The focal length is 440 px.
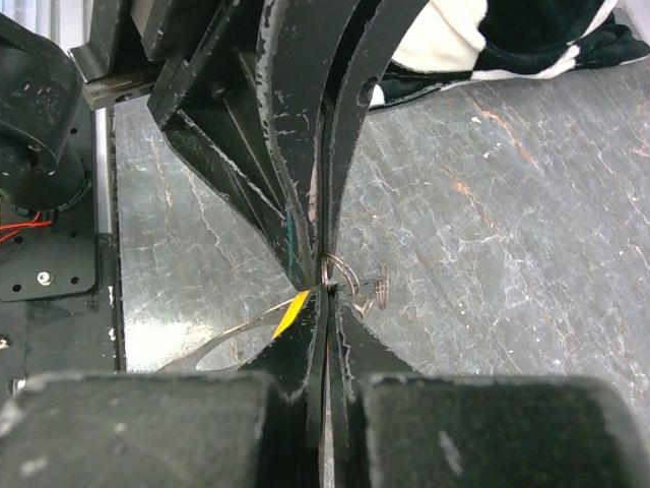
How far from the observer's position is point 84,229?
360 mm

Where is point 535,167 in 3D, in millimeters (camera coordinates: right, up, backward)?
(236, 86, -485)

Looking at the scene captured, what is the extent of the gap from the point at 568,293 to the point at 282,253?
14.83 inches

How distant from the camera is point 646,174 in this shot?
0.514 meters

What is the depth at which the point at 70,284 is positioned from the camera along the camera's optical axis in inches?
13.53

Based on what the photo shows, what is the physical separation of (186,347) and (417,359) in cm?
19.4

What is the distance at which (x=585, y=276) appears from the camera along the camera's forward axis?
0.443 meters

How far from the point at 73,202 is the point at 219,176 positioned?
0.266 m

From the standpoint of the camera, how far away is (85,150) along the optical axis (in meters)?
0.387

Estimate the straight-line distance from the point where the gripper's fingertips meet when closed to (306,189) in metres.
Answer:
0.039

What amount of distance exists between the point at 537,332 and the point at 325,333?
372 millimetres

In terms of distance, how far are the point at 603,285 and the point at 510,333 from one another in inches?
5.04

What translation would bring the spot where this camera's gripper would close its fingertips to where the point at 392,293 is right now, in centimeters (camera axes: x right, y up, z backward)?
(6.0, -2.8, -24.9)

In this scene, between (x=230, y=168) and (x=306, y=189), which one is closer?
(x=306, y=189)

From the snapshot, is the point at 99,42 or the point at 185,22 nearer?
the point at 185,22

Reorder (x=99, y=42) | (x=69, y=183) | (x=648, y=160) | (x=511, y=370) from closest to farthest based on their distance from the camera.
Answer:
1. (x=99, y=42)
2. (x=69, y=183)
3. (x=511, y=370)
4. (x=648, y=160)

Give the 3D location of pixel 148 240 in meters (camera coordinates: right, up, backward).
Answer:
(-0.150, 0.003, -0.376)

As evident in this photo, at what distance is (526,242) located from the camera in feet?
1.460

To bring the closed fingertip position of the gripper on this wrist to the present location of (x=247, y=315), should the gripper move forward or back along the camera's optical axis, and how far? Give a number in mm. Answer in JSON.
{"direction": "forward", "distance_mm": 218}

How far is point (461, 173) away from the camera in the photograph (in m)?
0.463

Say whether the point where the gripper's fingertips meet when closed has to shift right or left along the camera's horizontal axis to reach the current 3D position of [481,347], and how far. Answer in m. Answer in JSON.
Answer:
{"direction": "right", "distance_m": 0.141}

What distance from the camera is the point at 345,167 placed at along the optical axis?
138 mm

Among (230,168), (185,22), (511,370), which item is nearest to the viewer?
(185,22)

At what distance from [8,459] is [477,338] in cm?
40.7

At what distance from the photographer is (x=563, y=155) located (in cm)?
50.0

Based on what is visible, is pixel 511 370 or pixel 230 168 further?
pixel 511 370

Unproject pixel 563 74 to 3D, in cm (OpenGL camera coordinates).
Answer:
(30.4, 21.6, -55.2)
